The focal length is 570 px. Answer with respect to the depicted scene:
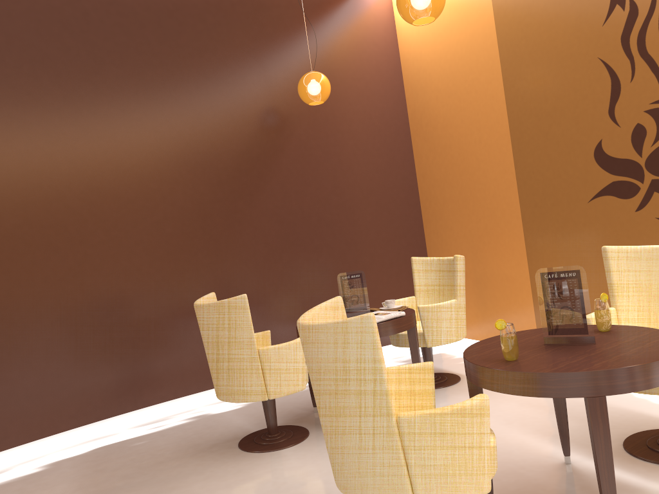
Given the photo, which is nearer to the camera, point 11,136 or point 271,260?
point 11,136

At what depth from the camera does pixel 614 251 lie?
3.19m

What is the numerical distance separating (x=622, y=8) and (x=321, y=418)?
329cm

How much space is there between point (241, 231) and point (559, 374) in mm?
3700

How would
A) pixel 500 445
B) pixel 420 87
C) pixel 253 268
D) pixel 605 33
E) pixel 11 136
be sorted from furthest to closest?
pixel 420 87 > pixel 253 268 > pixel 11 136 > pixel 605 33 > pixel 500 445

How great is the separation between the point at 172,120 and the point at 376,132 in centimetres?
212

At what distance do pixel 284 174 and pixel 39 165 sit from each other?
2128 millimetres

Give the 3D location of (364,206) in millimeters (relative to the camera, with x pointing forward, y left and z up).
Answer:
(5900, -363, 416)

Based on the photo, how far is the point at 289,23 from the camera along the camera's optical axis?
5651 millimetres

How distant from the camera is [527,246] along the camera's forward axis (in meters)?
4.75

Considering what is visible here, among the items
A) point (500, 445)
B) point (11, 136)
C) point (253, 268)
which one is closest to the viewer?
point (500, 445)

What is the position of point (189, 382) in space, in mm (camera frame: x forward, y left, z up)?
(4972, 1220, -1180)

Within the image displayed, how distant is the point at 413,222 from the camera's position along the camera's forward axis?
20.1 feet

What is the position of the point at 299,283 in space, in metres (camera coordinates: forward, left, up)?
(5.55, 0.29, -0.35)

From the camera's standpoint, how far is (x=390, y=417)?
183cm

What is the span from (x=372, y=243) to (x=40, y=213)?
3084 mm

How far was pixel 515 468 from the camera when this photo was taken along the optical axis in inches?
113

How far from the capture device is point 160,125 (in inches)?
196

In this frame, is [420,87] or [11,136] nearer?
[11,136]

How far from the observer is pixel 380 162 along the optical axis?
5997 millimetres

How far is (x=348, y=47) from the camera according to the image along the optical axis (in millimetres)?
5911

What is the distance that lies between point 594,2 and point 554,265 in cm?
191

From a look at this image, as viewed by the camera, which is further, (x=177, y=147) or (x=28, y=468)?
(x=177, y=147)
